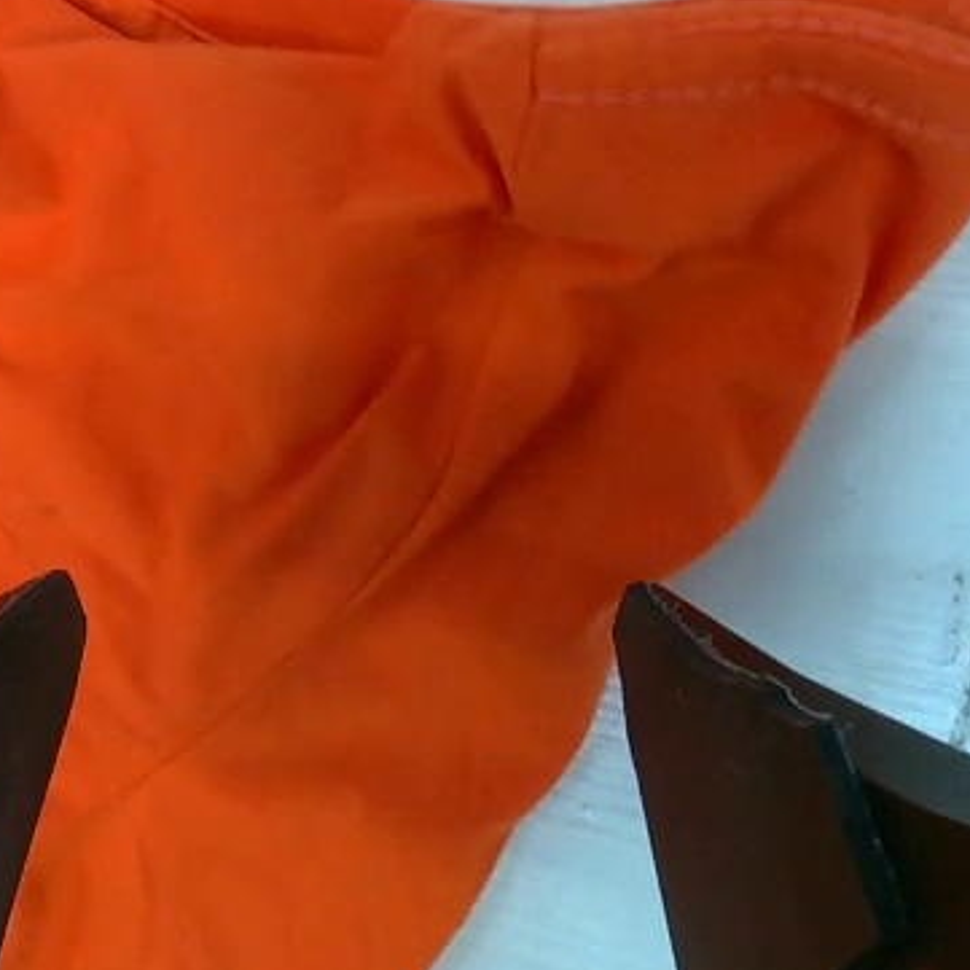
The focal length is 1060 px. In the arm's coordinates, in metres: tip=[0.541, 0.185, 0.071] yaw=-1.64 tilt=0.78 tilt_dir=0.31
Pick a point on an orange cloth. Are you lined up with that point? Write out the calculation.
Orange cloth: pixel (106, 243)
Where the gripper would land if it went straight down: (429, 548)
Offset right in the picture ≈ -0.057 m
Offset up in the picture ≈ 0.053 m
Picture right, in the arm's axes = (cos(yaw), sin(yaw)) = (cos(-1.64), sin(-1.64)) = (-0.069, -0.998)
Picture up, in the arm's axes = (-sin(yaw), cos(yaw)) = (0.998, -0.069)
Move = offset right · picture right + offset up · picture up = -0.057 · (-0.069, -0.998) + 0.053 · (0.998, -0.069) = (0.057, 0.053) m
Target = tip + move = (0.541, 0.185) + (0.057, 0.053) = (0.598, 0.238) m
Distance to move = √(0.057² + 0.053²) = 0.078 m
Lined up (within 0.02 m)? 0.078 ≥ 0.02, so no
